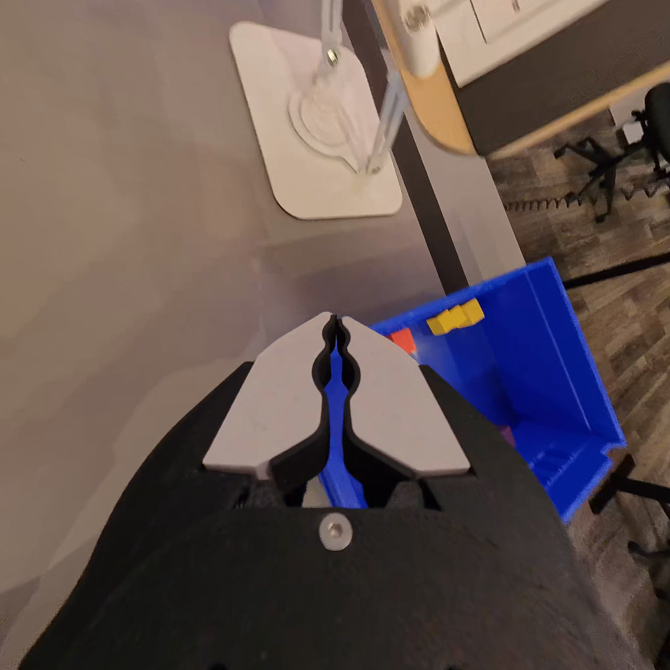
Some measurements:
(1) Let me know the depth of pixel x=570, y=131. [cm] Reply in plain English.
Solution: Seen from the camera, pixel x=570, y=131 lies at a depth of 231.7 cm.
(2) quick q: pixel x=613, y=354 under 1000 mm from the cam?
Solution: No.
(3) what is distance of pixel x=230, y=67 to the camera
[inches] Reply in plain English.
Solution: The distance from the camera to pixel x=230, y=67 is 11.7 in.
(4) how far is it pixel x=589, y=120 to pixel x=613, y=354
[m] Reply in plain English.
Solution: In the real scene, pixel x=589, y=120 and pixel x=613, y=354 are separated by 2.088 m, point to point.
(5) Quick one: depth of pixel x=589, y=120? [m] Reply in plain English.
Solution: Looking through the camera, pixel x=589, y=120 is about 2.483 m away.
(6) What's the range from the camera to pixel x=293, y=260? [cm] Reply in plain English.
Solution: From where the picture was taken, pixel x=293, y=260 is about 29.1 cm away.
